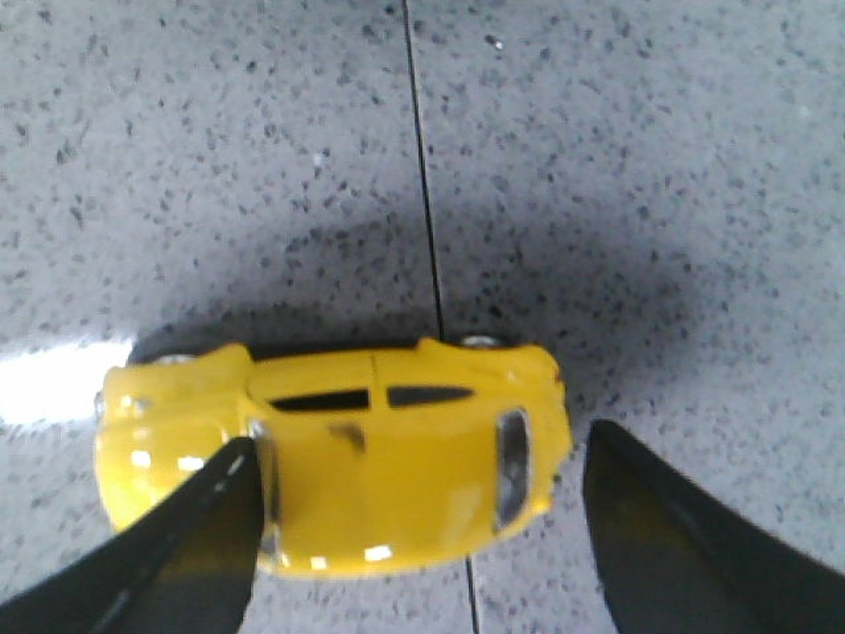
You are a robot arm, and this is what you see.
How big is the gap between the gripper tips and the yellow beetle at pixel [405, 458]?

The yellow beetle at pixel [405, 458] is 8 millimeters away.

